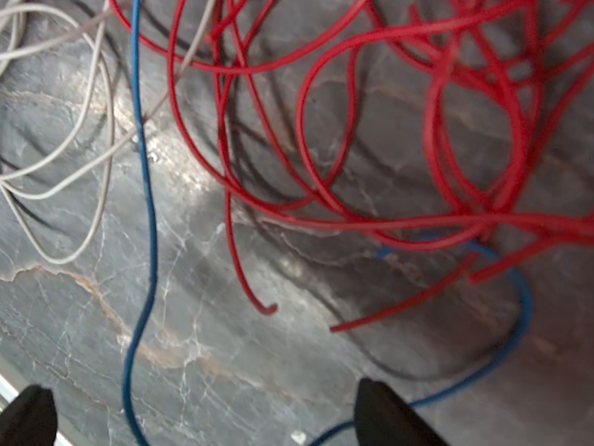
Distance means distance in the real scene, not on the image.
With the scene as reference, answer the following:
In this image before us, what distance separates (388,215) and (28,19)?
0.400ft

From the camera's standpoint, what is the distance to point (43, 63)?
109 millimetres

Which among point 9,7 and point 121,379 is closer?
point 9,7

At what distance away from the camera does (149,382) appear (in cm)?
14.7

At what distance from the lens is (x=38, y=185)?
124mm

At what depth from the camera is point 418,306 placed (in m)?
0.125

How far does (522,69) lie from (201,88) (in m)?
0.076

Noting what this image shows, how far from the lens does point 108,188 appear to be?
0.121m

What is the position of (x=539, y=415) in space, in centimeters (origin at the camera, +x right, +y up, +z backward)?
(6.3, -4.8, -13.3)

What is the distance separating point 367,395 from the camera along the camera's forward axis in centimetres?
10.3

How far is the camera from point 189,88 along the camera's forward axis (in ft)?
0.353

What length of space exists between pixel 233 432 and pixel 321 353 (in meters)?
0.048

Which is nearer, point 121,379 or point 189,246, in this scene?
point 189,246

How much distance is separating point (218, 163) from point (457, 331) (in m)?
0.079

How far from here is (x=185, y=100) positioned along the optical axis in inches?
4.29

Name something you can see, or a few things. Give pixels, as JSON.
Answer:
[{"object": "blue strand", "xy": [145, 179]}]

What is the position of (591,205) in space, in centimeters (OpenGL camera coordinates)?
(6.6, 0.5, -11.2)

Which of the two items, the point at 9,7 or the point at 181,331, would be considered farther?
the point at 181,331
